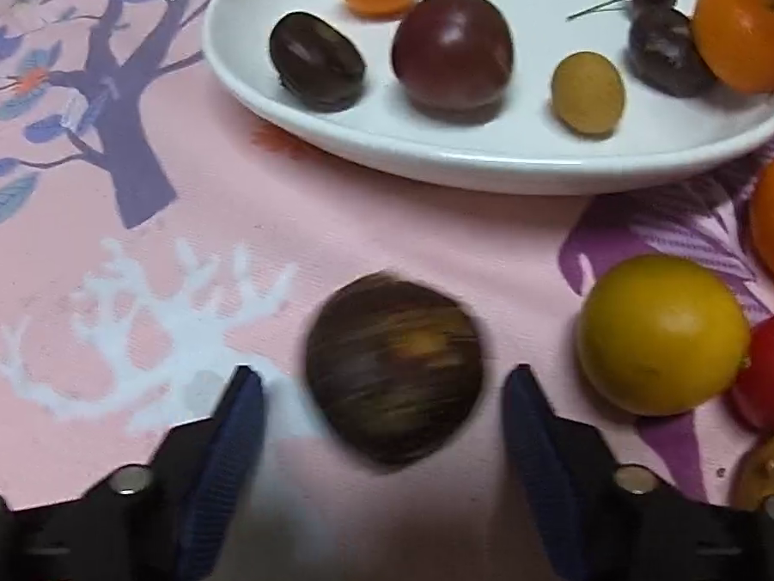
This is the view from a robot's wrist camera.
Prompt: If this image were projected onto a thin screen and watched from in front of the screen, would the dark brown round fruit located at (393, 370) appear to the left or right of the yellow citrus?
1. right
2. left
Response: 2. left

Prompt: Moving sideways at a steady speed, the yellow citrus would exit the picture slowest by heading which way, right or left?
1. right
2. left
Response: 2. left

